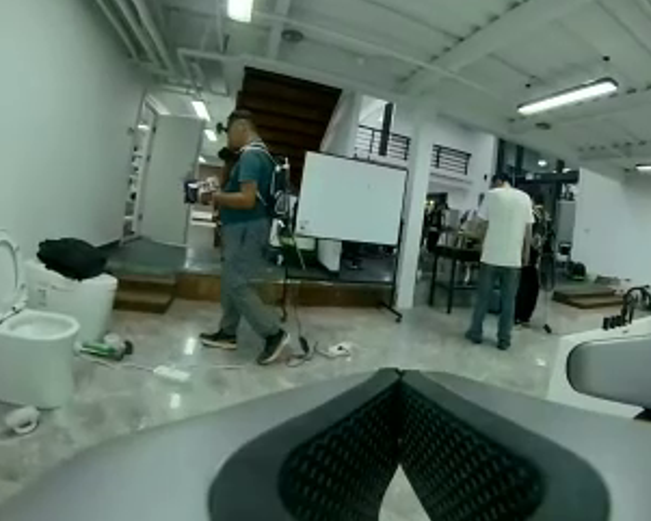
| distant one of the surface at x=502, y=102, the surface at x=613, y=72 | The surface at x=502, y=102 |
| the surface at x=295, y=225 depth | 9.1 feet |
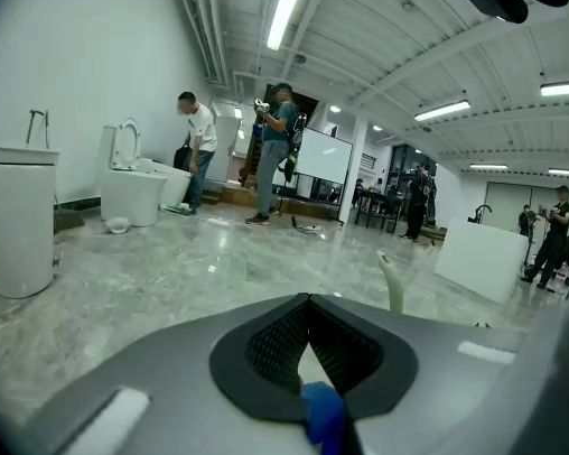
| distant one of the surface at x=230, y=195, the surface at x=227, y=309 | The surface at x=230, y=195 |
| the surface at x=457, y=138 depth | 6.2 feet |
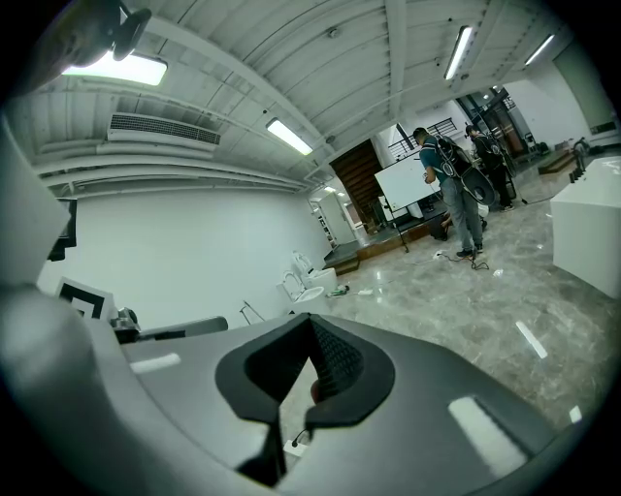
| distant one of the surface at x=316, y=226, the surface at x=325, y=170 | The surface at x=316, y=226 |
| the surface at x=381, y=171 depth | 7.0 feet |
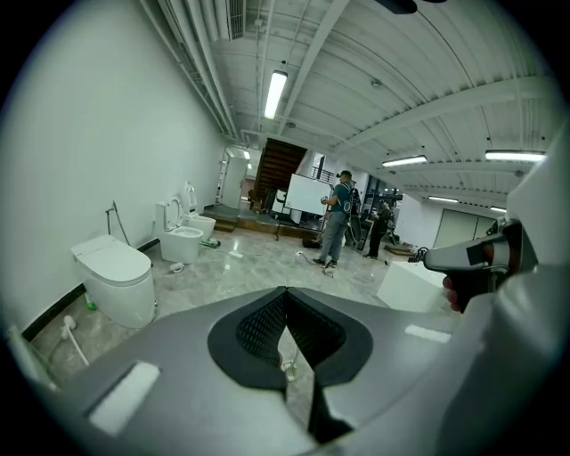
| distant one of the surface at x=175, y=289, the surface at x=331, y=112 | The surface at x=331, y=112 |
| the surface at x=354, y=161 depth | 9.2 feet |
